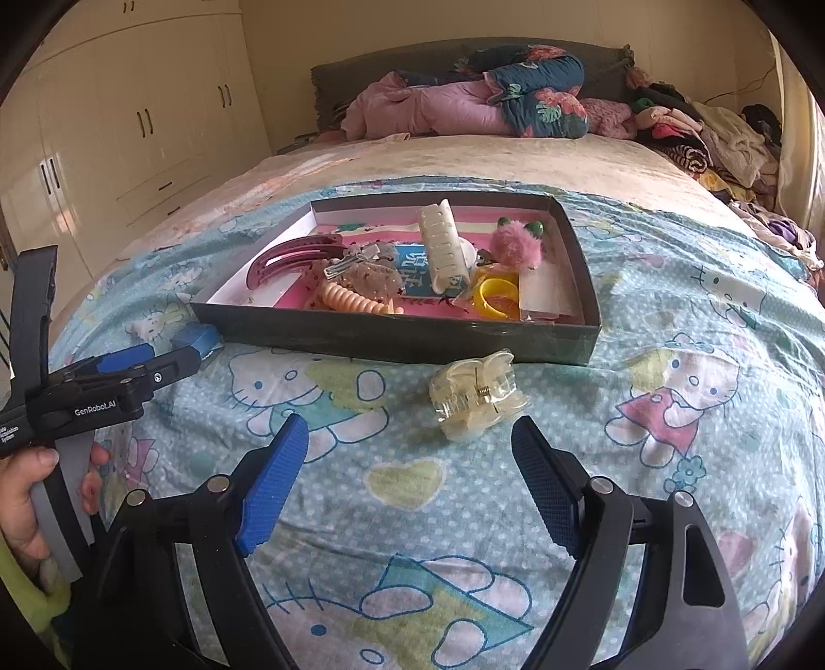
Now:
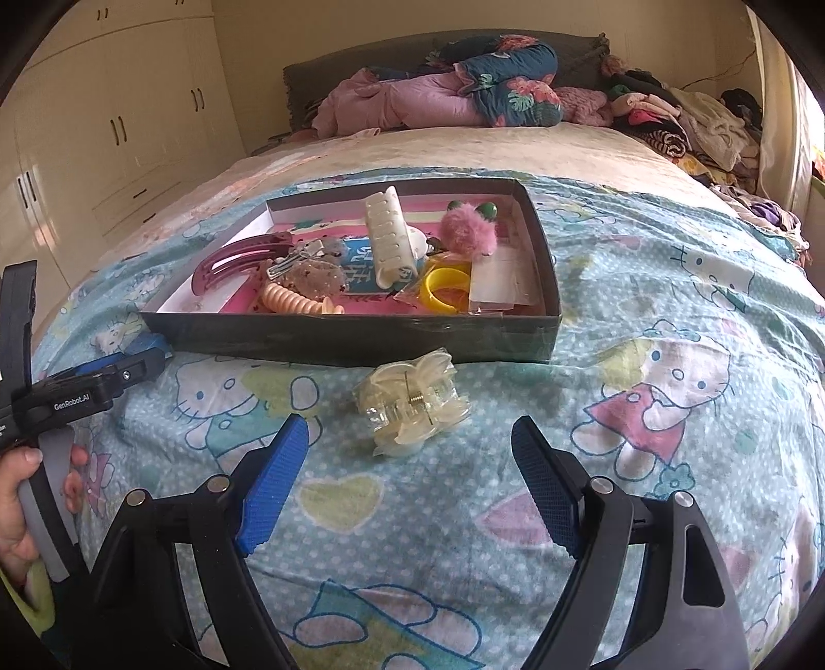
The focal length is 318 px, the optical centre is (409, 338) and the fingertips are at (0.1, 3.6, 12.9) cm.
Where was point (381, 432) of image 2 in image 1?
[448, 421]
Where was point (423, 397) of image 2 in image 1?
[490, 390]
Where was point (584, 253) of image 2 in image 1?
[614, 270]
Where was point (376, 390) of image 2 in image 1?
[448, 383]
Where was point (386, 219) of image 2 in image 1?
[442, 230]
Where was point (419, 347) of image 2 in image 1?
[476, 348]
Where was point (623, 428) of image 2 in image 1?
[648, 423]
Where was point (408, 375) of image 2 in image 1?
[478, 371]
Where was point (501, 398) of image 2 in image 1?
[547, 394]
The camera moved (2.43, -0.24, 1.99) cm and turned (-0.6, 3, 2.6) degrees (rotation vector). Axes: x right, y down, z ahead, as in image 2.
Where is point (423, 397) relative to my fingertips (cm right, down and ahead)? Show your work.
Match in image 1: (490, 390)
Lens distortion: small
With the camera's turn undone = (490, 390) rotated by (0.6, -3, -2.6) degrees = (475, 383)
Disparity in x = 475 − 423 = 52 px
Pixels from centre = 475 − 409 = 66 px
Depth = (focal length × move right − pixels from centre × move ahead) ÷ disparity = (318 × 2.43 − 66 × 1.99) ÷ 52 = (772.74 − 131.34) ÷ 52 = 641.4 ÷ 52 = 12.3 cm
Right of the camera = (x − centre x) × depth ÷ focal length = (423 − 409) × 12.3 ÷ 318 = 0.5 cm
Down from the camera = (y − centre y) × depth ÷ focal length = (397 − 338) × 12.3 ÷ 318 = 2.3 cm
From the fingertips = (right, down, depth) − fingertips = (0.5, 2.3, 12.3) − (0.1, 3.6, 12.9) = (0.4, -1.3, -0.6) cm
Between the fingers? maybe
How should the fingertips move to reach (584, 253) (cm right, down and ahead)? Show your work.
Match in image 1: (614, 270)
Lens distortion: too large to triangulate
Depth by eye ≈ 21.7 cm
Right of the camera ≈ 13.9 cm
Down from the camera ≈ -6.7 cm
From the fingertips = (right, down, depth) − fingertips = (13.9, -6.7, 21.7) − (0.1, 3.6, 12.9) = (13.8, -10.3, 8.8) cm
Between the fingers? no
